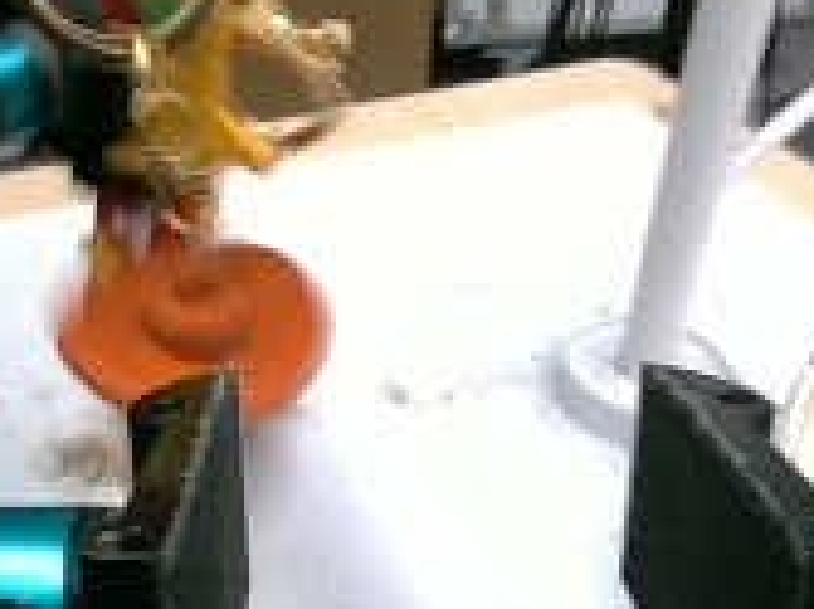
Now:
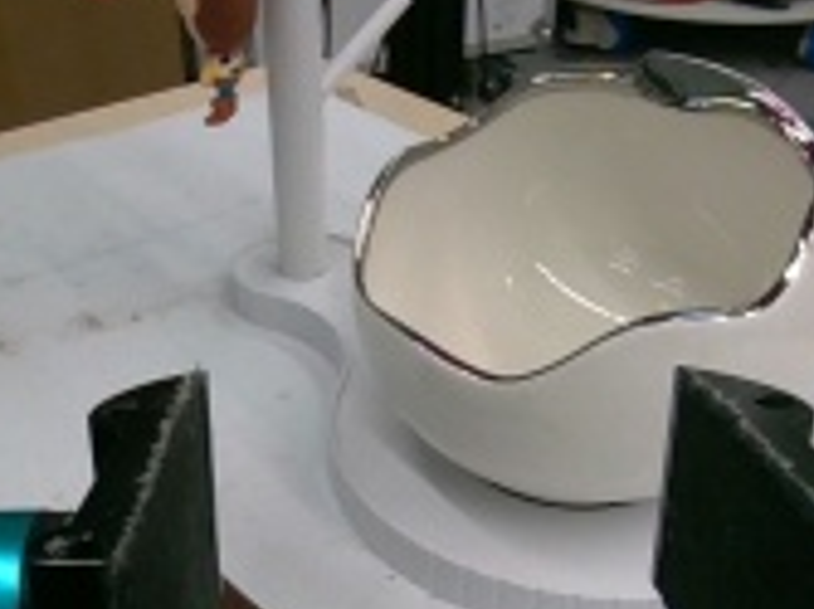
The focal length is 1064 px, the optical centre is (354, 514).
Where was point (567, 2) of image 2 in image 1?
out of view
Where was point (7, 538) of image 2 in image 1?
on the gripper
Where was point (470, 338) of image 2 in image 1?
out of view
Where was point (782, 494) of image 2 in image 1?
on the gripper
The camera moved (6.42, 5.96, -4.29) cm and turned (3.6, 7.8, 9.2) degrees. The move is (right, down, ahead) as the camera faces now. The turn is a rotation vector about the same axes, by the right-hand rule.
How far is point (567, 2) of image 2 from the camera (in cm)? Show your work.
Match in image 1: out of view, so can't triangulate
Depth ~ 260.5 cm
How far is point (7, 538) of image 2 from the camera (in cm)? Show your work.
Match in image 1: it moves with the camera, so can't triangulate
Depth ~ 8.5 cm
